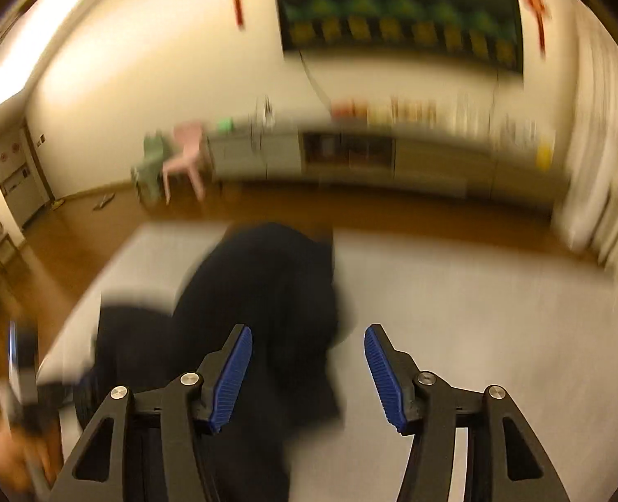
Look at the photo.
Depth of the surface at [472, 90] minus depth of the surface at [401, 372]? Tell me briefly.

Around 1.08 m deeper.

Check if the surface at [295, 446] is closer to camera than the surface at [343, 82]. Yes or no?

yes

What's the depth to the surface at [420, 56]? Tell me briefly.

1.11 m.

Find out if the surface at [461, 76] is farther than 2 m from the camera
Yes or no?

no

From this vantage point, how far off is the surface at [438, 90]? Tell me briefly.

It's 1.24 m away.

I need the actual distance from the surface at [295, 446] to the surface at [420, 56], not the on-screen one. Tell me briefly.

My estimate is 1.84 m.

